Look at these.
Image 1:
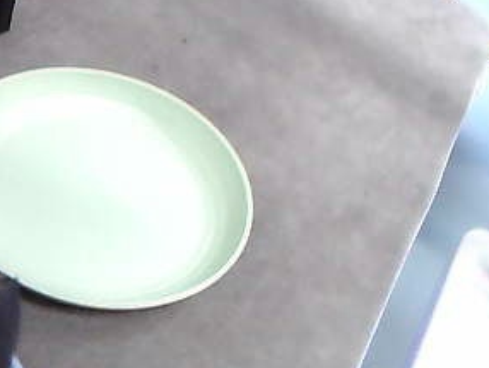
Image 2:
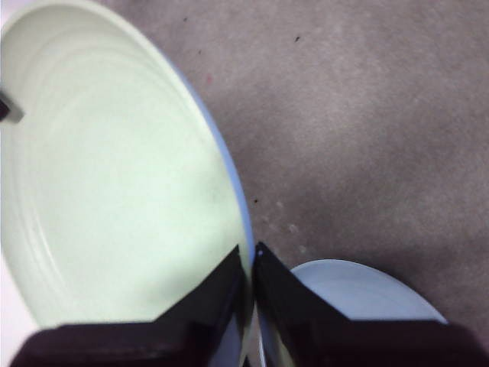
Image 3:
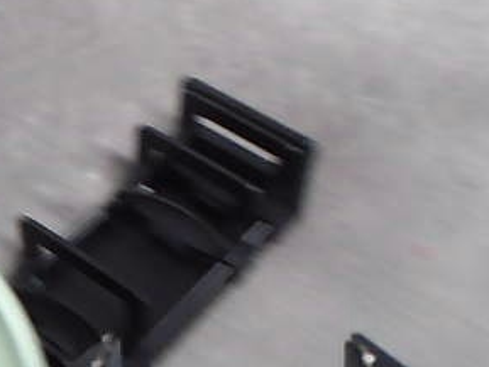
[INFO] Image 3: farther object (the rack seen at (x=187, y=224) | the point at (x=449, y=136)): The point at (x=449, y=136).
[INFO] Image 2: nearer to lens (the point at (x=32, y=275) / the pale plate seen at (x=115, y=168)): The pale plate seen at (x=115, y=168).
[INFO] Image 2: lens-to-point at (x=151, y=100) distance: 0.14 metres.
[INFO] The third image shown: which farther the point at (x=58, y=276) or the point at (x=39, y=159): The point at (x=39, y=159).
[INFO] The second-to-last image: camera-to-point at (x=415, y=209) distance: 0.26 metres.
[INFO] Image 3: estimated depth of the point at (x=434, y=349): 0.53 metres.
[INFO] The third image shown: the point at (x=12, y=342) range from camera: 0.36 metres.
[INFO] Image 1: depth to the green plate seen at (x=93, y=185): 0.52 metres.
